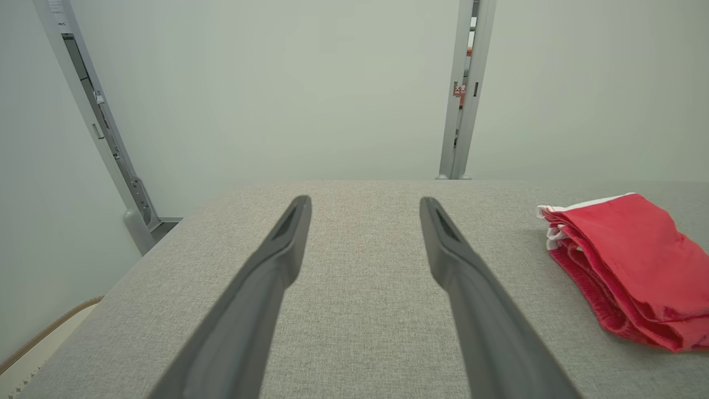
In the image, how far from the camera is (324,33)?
25.43 inches

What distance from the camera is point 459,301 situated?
0.073 meters

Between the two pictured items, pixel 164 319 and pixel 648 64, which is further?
pixel 648 64

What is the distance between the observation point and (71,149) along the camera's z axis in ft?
1.706

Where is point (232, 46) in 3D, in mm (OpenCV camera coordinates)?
(-303, -360, 670)

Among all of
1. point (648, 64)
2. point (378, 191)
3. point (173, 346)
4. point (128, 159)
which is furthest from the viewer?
point (128, 159)

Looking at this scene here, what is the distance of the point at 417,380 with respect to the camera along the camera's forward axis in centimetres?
20.4

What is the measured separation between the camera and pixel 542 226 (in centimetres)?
35.0

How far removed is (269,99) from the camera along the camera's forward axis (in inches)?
28.72

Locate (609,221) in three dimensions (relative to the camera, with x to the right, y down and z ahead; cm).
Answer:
(27.9, 3.5, 28.4)

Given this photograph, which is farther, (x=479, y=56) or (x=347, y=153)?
(x=347, y=153)

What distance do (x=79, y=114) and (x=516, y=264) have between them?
2.705 ft

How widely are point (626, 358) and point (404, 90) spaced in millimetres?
637

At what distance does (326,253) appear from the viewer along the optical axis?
323mm

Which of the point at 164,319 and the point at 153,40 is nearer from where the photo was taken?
the point at 164,319

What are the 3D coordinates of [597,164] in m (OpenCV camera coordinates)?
(0.702, -0.072, 0.756)

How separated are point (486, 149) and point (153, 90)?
945mm

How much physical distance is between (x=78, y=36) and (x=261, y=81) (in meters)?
0.499

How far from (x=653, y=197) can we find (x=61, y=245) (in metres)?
1.071

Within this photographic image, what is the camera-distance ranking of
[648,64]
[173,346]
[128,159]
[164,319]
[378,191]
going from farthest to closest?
[128,159] > [648,64] > [378,191] > [164,319] > [173,346]

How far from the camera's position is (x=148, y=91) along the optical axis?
2.414ft

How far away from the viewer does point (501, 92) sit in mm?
683

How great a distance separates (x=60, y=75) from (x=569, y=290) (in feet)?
2.901
